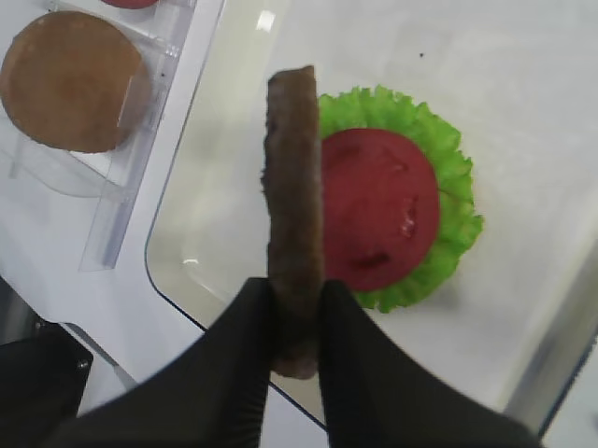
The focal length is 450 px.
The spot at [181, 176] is 0.8 inches above the table.
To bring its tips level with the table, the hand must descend 5.4 inches.
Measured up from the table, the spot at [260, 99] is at 0.0 inches.
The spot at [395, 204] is 1.2 inches above the table.
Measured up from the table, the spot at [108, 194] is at 0.8 inches.
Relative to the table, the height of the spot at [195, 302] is 0.6 inches.
